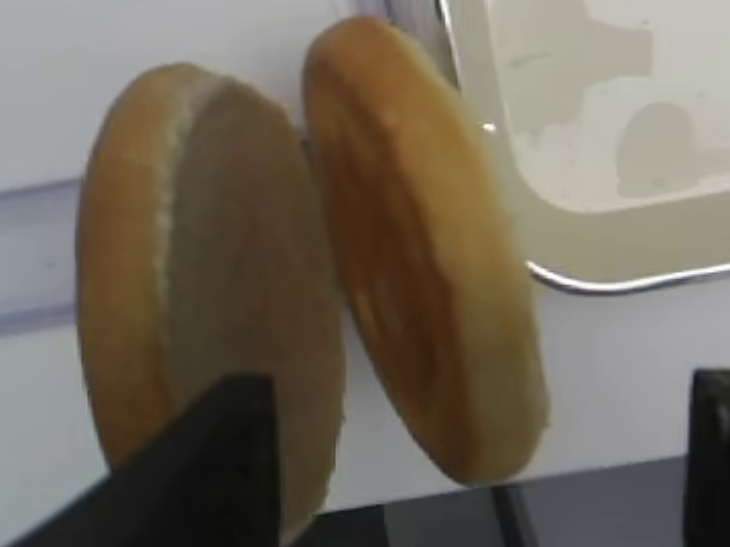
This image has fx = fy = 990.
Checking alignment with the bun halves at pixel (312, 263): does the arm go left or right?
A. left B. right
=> A
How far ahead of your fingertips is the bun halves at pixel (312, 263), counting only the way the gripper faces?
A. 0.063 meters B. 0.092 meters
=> B
